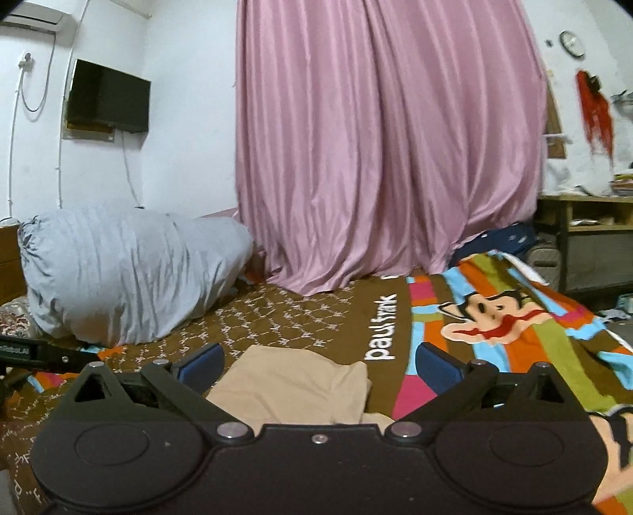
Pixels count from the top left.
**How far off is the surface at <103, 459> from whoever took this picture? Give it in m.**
0.04 m

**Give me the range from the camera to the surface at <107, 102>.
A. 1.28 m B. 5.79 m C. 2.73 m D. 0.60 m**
A.

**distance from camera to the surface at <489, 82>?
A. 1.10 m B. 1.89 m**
A.

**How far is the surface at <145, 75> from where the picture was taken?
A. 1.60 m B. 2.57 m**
A.

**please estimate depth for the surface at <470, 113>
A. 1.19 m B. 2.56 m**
A.

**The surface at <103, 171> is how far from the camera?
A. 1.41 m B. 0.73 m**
A.

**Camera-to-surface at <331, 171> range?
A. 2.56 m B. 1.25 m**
B.

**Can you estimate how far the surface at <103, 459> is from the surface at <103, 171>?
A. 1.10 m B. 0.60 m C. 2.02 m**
C.

